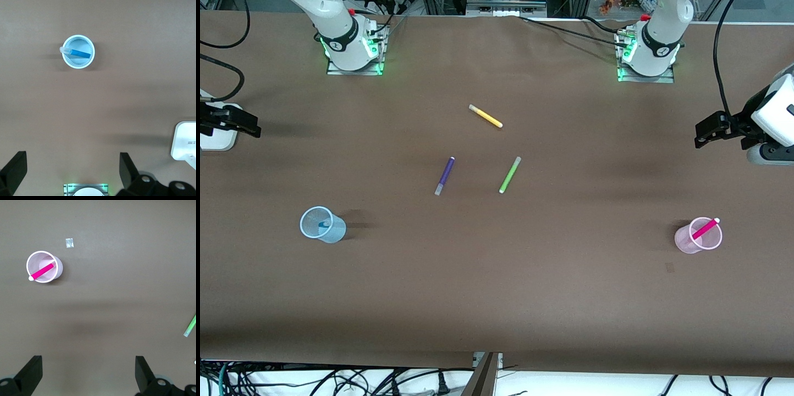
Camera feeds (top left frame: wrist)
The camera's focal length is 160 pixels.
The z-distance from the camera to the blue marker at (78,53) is 46 centimeters.
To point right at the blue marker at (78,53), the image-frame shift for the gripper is up.
